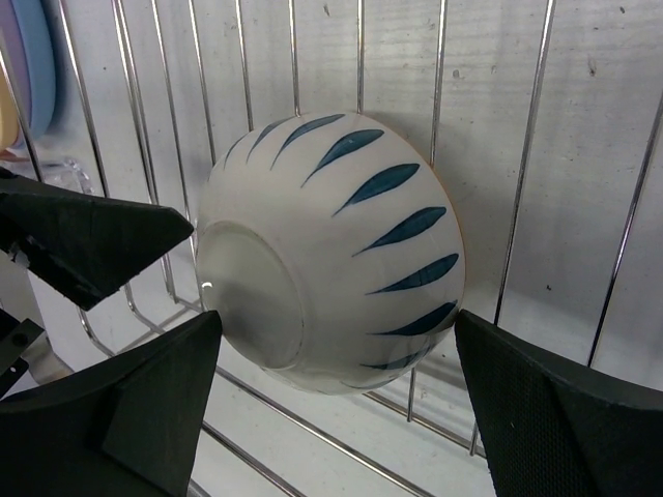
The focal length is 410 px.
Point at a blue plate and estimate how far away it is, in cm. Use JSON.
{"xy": [39, 49], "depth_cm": 30.5}
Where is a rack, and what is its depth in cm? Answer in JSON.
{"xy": [125, 47], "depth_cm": 26.8}
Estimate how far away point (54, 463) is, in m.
0.063
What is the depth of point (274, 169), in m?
0.122
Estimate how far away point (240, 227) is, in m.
0.123
